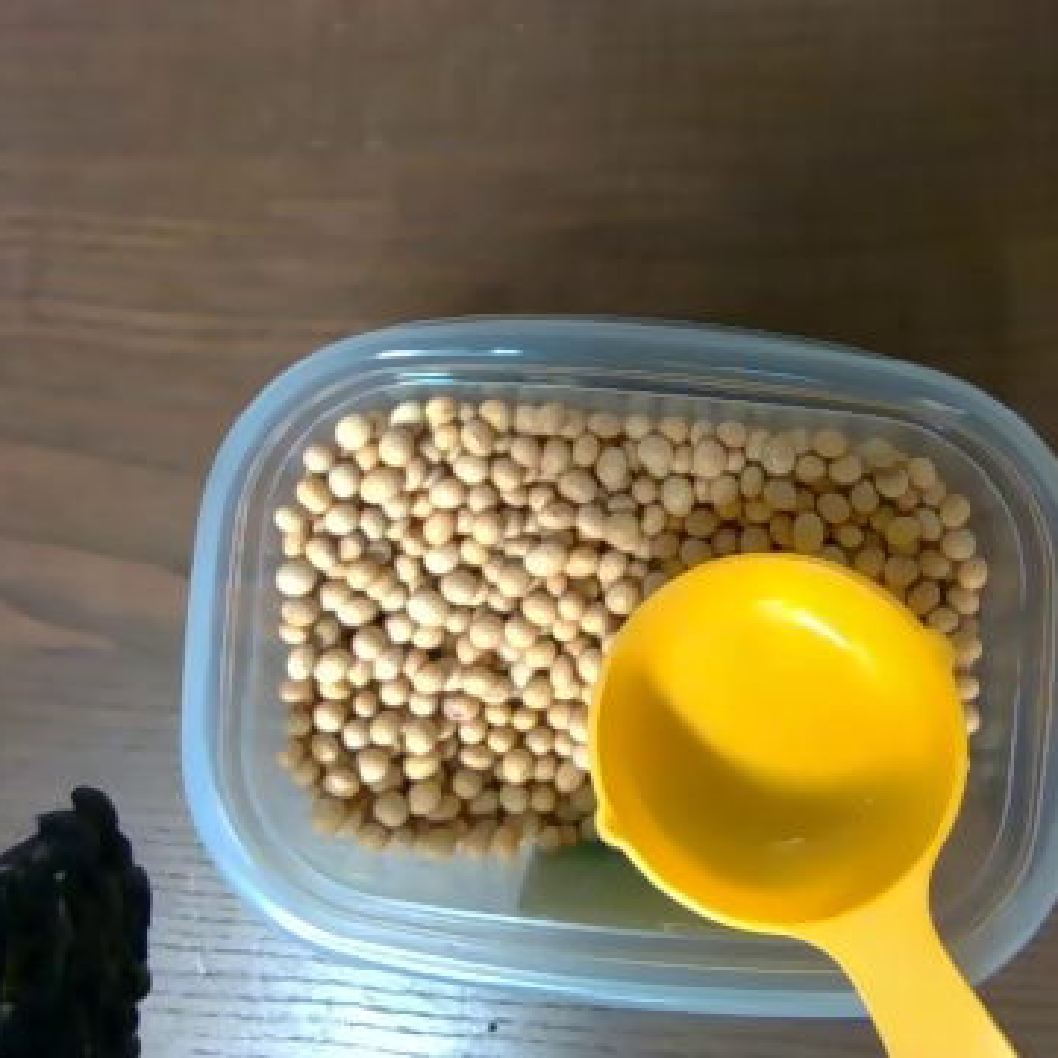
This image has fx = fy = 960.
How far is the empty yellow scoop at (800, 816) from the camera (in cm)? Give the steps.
True span ~ 6.1 cm
Edge pixels: (608, 845), (963, 793)
Apparent span = sqrt((963 - 608)**2 + (845 - 793)**2) = 359 px
Depth = focal length * true span / apparent span = 960 * 6.1 / 359 = 16.3 cm
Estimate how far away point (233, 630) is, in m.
0.177
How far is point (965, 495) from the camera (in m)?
0.180
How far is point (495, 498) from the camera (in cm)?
19.1
